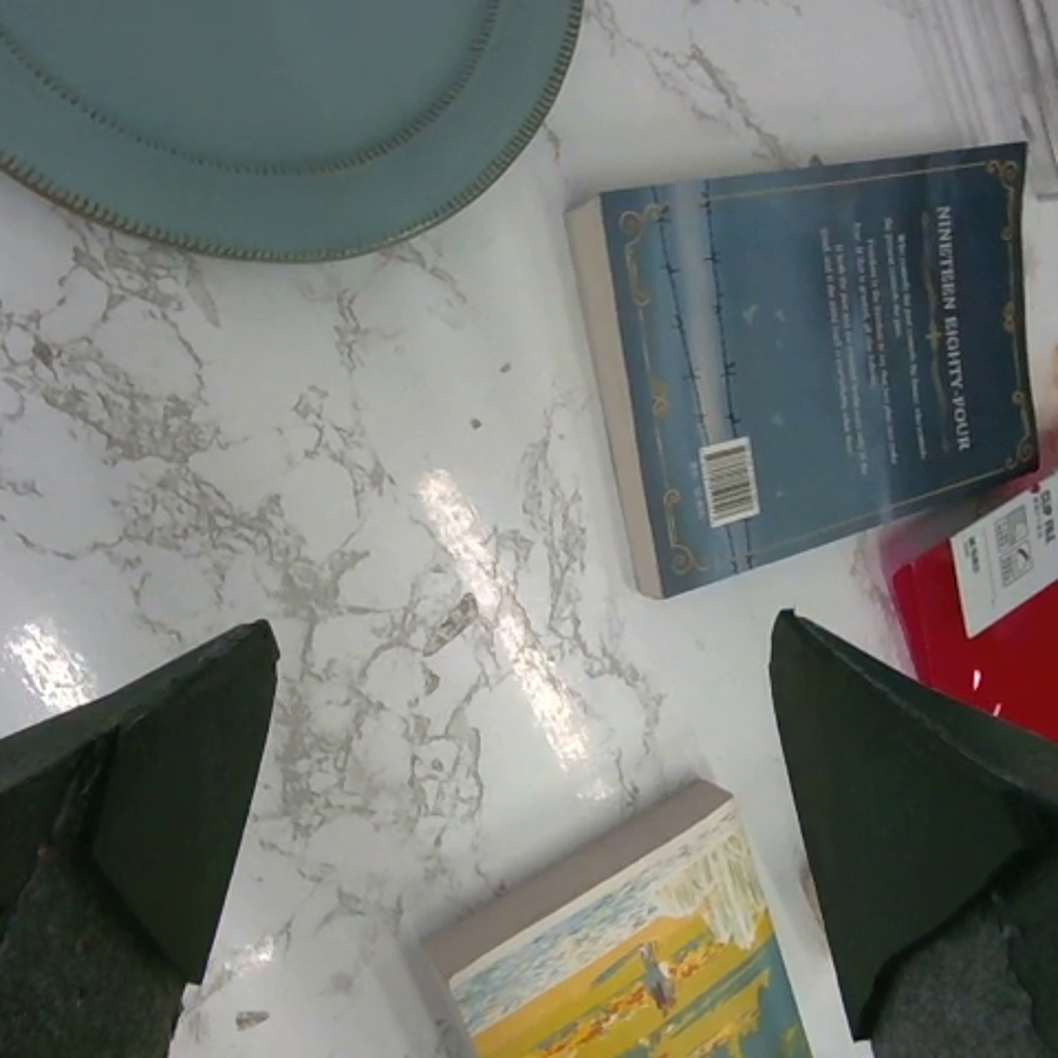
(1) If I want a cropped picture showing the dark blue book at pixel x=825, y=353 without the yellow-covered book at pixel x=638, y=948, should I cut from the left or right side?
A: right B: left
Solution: B
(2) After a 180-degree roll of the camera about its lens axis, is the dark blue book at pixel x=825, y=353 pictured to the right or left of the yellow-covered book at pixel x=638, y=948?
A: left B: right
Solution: A
